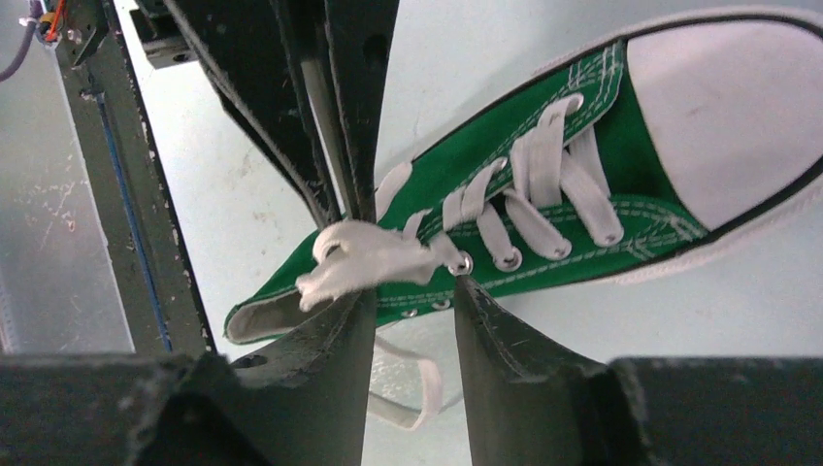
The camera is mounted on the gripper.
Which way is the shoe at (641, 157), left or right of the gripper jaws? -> right
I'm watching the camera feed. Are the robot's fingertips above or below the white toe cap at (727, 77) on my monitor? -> below
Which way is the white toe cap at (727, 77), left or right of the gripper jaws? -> right
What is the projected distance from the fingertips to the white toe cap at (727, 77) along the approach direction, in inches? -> 1.3 inches
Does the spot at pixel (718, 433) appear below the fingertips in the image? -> yes
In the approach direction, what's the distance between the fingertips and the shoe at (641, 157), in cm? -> 2.4 centimeters
